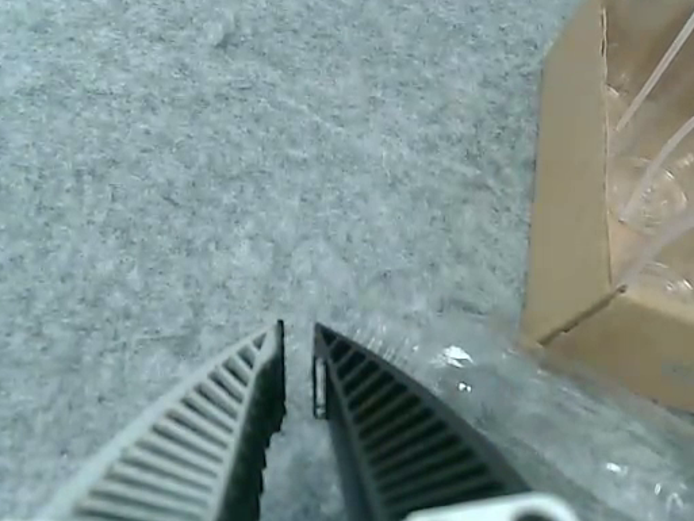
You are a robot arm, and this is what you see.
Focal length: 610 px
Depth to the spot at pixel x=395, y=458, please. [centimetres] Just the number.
8.8
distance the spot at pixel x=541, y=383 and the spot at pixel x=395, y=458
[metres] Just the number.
0.135
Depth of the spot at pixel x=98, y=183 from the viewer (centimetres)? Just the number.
21.2
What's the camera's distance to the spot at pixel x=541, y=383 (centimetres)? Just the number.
20.8
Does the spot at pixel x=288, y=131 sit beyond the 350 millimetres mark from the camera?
No
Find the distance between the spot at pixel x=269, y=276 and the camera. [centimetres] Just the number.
20.9
